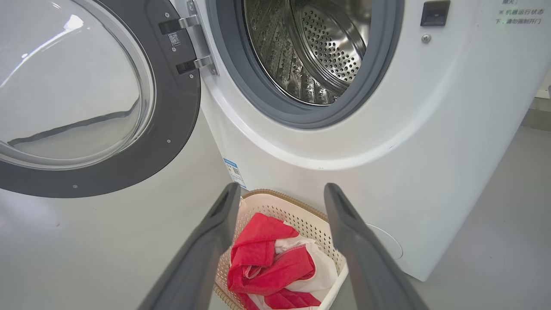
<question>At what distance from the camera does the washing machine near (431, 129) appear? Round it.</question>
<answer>10 inches.</answer>
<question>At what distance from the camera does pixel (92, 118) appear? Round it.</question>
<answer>16 inches.</answer>
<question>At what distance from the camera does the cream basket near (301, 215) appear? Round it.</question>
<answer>19 inches.</answer>
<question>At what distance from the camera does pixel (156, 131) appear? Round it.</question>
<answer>18 inches.</answer>
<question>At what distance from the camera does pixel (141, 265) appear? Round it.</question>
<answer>23 inches.</answer>
